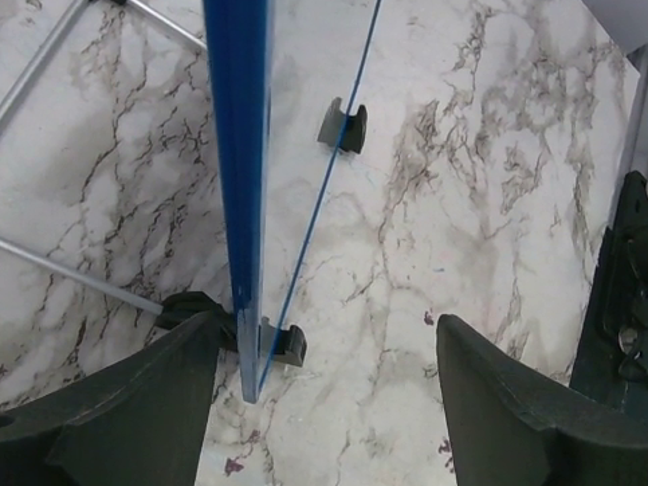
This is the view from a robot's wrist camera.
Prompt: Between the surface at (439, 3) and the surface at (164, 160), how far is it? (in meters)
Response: My estimate is 0.283 meters.

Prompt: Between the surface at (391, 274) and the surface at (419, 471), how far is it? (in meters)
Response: My estimate is 0.118 meters.

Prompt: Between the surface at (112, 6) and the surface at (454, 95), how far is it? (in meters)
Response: My estimate is 0.248 meters.

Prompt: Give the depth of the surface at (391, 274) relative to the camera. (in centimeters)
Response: Roughly 32.9 centimeters from the viewpoint.

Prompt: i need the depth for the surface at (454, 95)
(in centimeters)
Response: It's about 41.0 centimeters away.

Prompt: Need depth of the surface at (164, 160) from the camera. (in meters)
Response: Depth: 0.274 meters.

